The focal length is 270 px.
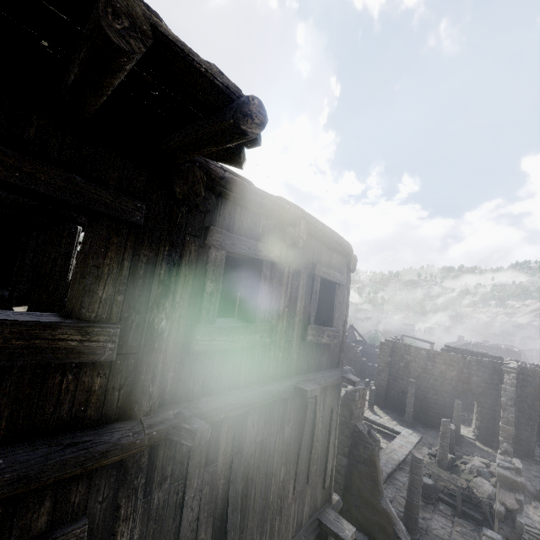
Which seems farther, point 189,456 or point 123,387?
point 189,456

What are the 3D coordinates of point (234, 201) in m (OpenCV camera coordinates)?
(-0.47, -0.90, 3.52)

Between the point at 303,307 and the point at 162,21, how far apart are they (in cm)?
407

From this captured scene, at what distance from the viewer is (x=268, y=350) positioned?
161 inches

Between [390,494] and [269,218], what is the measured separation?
57.0 ft

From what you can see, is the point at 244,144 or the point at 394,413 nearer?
the point at 244,144

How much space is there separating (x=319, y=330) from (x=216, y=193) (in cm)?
315

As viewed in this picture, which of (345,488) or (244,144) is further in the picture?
(345,488)

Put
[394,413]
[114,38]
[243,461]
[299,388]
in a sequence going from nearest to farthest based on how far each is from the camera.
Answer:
[114,38]
[243,461]
[299,388]
[394,413]

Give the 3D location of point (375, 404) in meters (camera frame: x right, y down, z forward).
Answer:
(11.11, 14.12, 28.33)

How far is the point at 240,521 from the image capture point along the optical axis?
143 inches

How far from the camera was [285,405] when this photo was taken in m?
4.40

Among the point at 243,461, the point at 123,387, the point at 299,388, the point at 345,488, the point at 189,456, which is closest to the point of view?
the point at 123,387

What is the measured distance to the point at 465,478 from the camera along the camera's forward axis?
54.6ft

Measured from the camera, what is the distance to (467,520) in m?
13.1

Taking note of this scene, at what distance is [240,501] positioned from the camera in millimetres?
3635

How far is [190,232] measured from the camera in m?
3.04

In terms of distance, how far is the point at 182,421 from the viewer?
2789mm

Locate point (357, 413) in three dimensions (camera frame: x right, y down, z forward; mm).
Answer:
(3624, 5969, 11203)

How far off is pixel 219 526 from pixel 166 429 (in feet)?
5.87

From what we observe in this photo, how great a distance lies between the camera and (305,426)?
4.75 m

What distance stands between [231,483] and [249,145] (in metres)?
3.98

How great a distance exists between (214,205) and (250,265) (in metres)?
1.13
